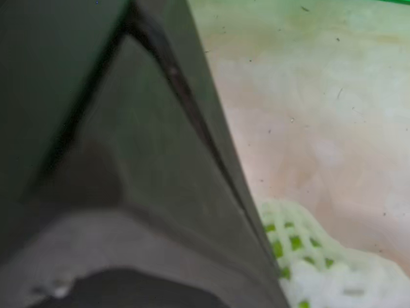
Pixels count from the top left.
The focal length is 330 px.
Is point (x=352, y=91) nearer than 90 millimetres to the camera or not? no
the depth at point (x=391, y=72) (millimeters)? around 204 millimetres
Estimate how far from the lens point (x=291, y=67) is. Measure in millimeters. around 219 millimetres
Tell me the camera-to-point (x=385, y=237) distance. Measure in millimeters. around 166 millimetres
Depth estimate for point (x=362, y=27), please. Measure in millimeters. around 222 millimetres
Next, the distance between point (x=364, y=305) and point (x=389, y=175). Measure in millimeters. around 108 millimetres
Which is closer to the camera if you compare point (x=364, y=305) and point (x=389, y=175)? point (x=364, y=305)
